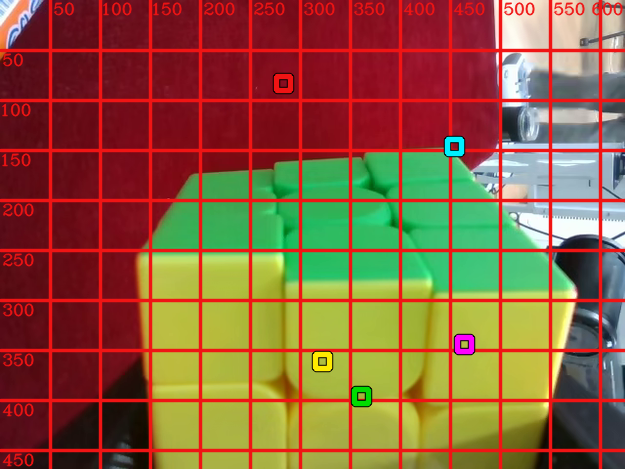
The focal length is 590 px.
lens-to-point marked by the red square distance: 46.2cm.
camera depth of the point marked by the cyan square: 74.0cm.
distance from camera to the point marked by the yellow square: 7.3cm.
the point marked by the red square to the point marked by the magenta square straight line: 41.3cm.
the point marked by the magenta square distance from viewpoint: 7.2cm.
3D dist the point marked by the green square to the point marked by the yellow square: 0.7cm.
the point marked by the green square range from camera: 7.6cm.
